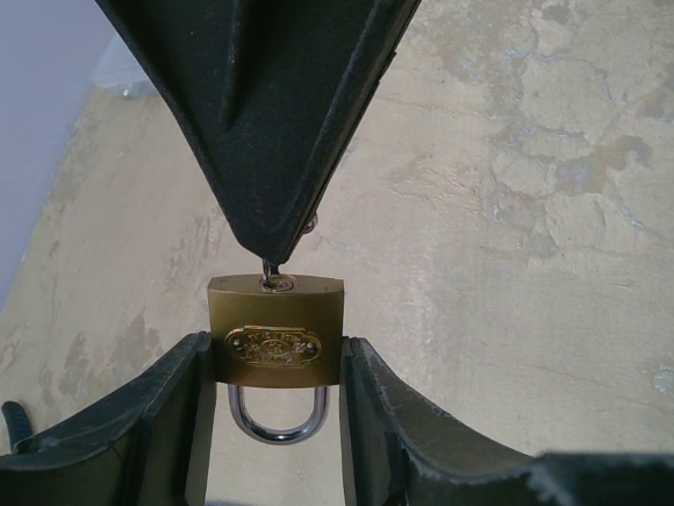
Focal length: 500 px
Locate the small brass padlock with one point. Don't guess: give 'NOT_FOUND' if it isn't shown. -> [277, 333]
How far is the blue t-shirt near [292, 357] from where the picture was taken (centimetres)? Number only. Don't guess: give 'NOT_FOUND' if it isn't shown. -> NOT_FOUND
